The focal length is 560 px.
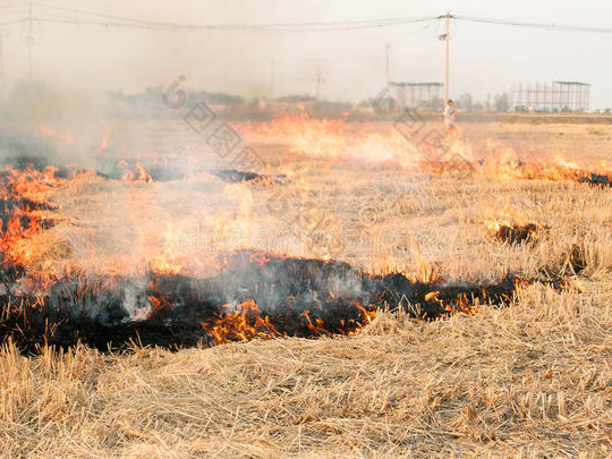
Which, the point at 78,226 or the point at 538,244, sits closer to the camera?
the point at 538,244

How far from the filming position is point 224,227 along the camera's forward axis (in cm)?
886

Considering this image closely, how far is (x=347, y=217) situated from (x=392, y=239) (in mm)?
2124

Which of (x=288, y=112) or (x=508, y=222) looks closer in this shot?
(x=508, y=222)

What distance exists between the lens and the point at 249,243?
8380 mm

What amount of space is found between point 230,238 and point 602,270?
5.01m

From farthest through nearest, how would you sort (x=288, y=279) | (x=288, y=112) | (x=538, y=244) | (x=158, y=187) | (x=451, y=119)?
(x=288, y=112) > (x=451, y=119) > (x=158, y=187) > (x=538, y=244) > (x=288, y=279)

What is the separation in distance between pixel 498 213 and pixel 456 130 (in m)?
11.9

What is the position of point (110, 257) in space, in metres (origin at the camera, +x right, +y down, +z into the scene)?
(-2.58, 0.37, 7.43)

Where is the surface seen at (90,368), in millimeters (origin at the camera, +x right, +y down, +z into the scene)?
(-1619, 1046, 4223)

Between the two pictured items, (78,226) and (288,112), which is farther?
(288,112)

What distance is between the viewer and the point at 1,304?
5.44m

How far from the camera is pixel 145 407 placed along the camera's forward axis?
11.8 ft

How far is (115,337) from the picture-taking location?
16.6ft

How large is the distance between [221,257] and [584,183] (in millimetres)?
10579

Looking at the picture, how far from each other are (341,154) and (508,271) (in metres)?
16.8

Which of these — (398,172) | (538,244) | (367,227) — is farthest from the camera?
(398,172)

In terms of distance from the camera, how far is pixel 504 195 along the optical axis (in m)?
12.4

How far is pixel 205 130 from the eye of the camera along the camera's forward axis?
30.0m

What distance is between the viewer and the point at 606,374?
155 inches

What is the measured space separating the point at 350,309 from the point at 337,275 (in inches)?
34.1

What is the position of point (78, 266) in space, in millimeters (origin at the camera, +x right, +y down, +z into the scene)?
(-2750, 453, 6817)

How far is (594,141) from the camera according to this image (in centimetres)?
3347
